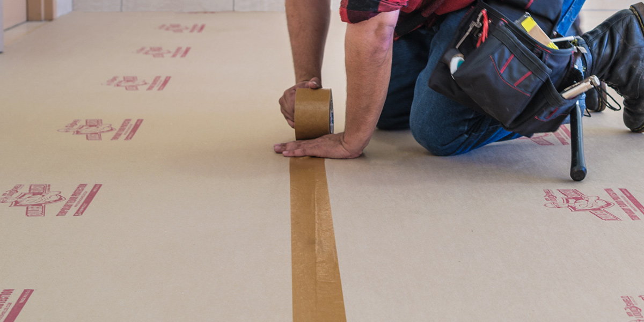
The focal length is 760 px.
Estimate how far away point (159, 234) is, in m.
1.36
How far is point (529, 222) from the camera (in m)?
1.41
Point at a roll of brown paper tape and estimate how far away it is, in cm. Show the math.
Location: (313, 113)
Opposite edges: (310, 138), (315, 89)
Span in the image = sqrt((315 - 310)^2 + (138 - 89)^2) = 49 px
Real span ≈ 10.5 cm
Depth = focal length * real span / span in the image = 760 * 10.5 / 49 = 162.9 cm
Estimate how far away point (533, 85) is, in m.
1.44
